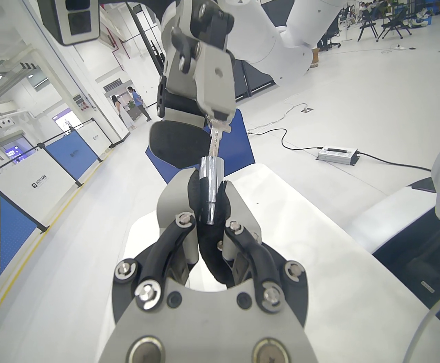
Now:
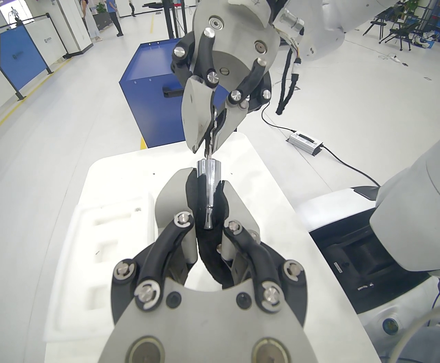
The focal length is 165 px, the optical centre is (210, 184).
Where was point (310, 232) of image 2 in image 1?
[375, 251]
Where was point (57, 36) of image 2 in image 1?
[102, 133]
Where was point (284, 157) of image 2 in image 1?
[320, 176]
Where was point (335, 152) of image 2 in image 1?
[375, 155]
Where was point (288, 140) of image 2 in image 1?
[318, 158]
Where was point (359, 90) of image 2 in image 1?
[375, 88]
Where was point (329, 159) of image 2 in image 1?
[372, 164]
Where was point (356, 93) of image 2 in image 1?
[374, 92]
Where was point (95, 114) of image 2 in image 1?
[137, 185]
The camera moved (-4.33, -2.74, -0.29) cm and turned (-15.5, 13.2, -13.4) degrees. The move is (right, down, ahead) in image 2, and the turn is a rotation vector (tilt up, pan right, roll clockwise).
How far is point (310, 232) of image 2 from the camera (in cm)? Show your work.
Match in image 1: (375, 251)
Lens distortion: too large to triangulate
Estimated depth: about 62.9 cm
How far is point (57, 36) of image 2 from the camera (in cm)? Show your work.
Match in image 1: (102, 133)
Lens distortion: too large to triangulate
Estimated depth: about 380.7 cm
